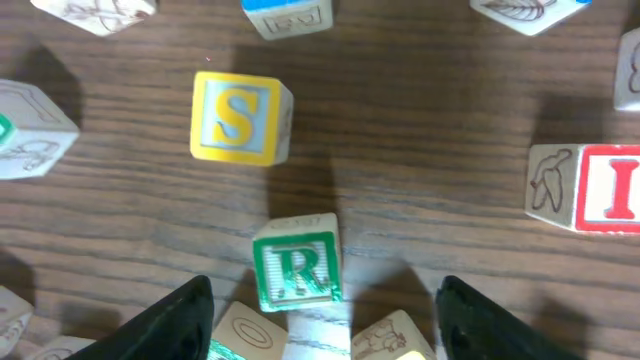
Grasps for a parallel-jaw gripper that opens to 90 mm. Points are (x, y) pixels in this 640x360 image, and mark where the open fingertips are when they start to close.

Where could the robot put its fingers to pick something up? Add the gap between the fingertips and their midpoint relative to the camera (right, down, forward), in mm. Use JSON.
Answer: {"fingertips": [[190, 115], [316, 133]], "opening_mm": 53, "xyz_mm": [-29, -23, 134]}

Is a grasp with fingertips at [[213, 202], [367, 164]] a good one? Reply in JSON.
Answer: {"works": false, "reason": "slips"}

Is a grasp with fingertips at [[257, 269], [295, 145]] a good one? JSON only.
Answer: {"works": false, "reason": "finger_hits_object"}

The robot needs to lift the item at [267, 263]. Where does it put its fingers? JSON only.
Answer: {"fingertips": [[243, 257], [366, 244]]}

